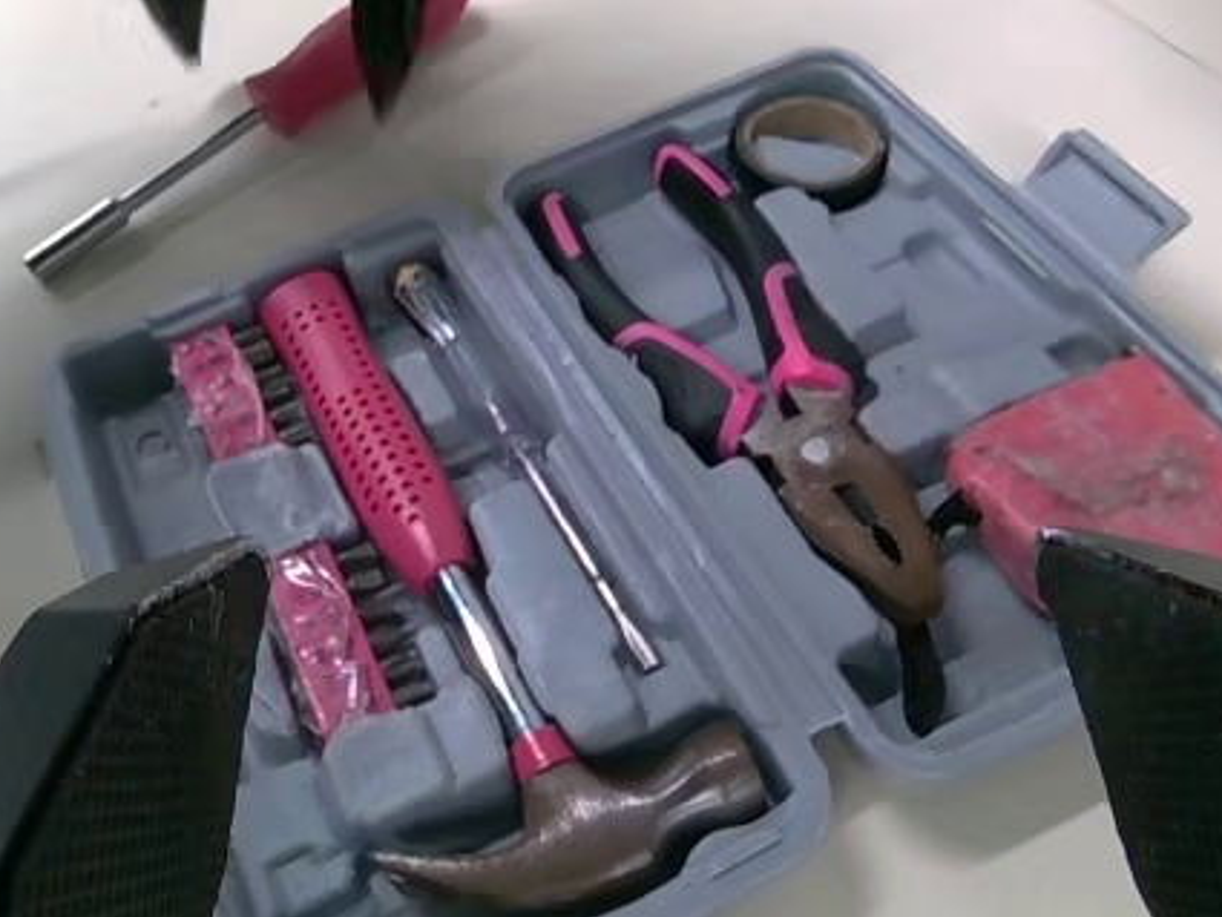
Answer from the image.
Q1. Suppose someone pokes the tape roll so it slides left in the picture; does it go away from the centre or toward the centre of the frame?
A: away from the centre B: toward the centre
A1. B

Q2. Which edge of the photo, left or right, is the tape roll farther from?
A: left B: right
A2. A

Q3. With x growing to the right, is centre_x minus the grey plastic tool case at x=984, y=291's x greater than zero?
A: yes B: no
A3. B

